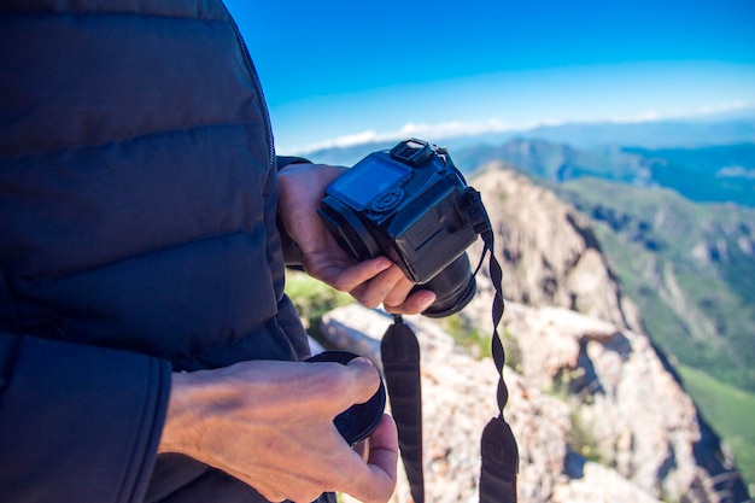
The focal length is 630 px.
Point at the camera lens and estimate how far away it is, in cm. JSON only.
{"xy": [451, 288], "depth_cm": 56.7}
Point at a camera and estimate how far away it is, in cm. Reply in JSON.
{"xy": [410, 218], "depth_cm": 49.3}
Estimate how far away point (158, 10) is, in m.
0.396
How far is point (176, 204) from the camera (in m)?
0.380
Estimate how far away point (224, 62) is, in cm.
42.4
